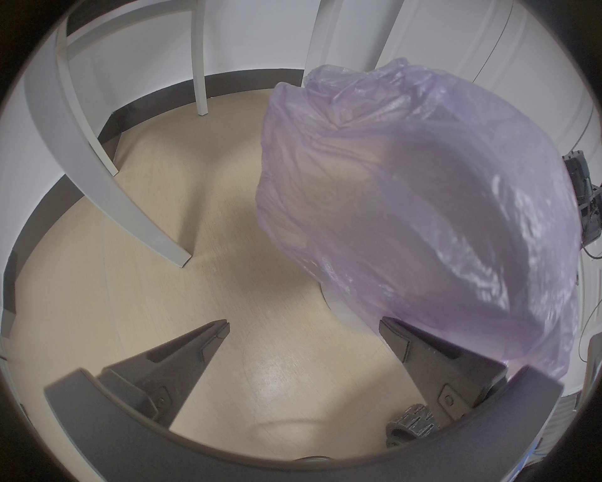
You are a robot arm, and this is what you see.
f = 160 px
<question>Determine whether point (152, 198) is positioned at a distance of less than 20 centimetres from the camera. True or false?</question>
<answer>False.</answer>
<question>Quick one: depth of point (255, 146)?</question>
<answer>35.5 centimetres.</answer>
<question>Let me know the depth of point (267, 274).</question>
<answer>24.0 centimetres.</answer>
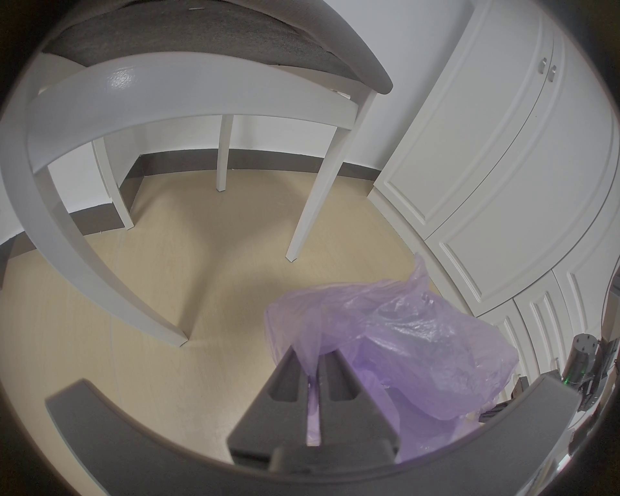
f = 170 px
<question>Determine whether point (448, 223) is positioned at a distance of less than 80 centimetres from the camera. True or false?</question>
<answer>True.</answer>
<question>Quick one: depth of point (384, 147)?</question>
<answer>90.4 centimetres.</answer>
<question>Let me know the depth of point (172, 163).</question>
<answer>49.0 centimetres.</answer>
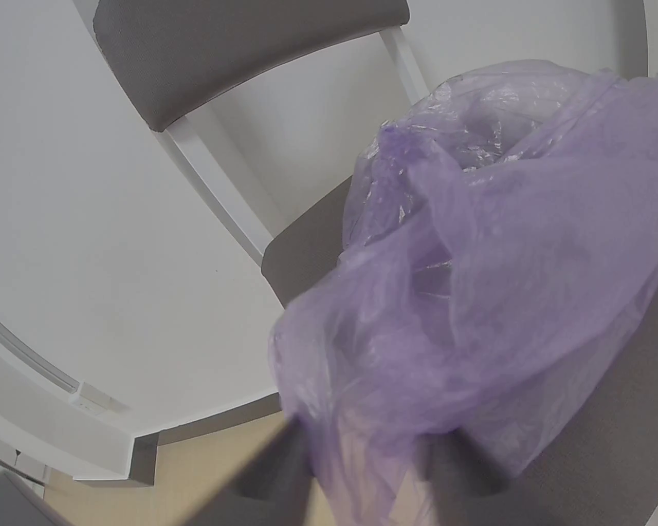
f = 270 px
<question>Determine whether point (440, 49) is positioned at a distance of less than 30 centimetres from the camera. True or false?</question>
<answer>False.</answer>
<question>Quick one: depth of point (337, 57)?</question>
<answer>45.8 centimetres.</answer>
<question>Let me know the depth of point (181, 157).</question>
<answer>27.5 centimetres.</answer>
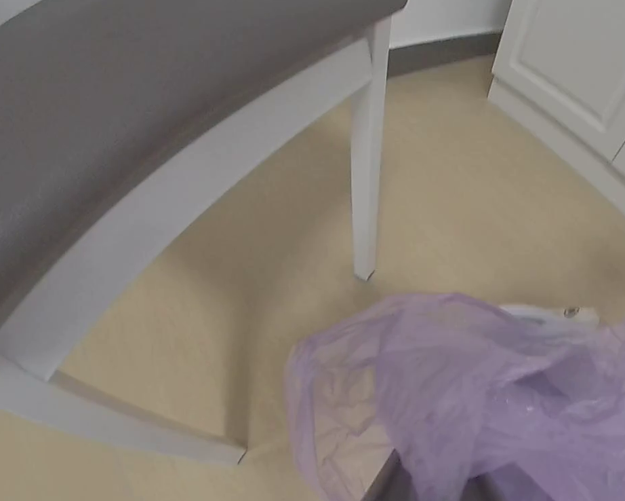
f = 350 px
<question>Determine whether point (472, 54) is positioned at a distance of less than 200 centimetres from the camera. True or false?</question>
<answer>True.</answer>
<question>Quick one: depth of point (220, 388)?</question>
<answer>50.3 centimetres.</answer>
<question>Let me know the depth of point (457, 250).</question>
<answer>58.3 centimetres.</answer>
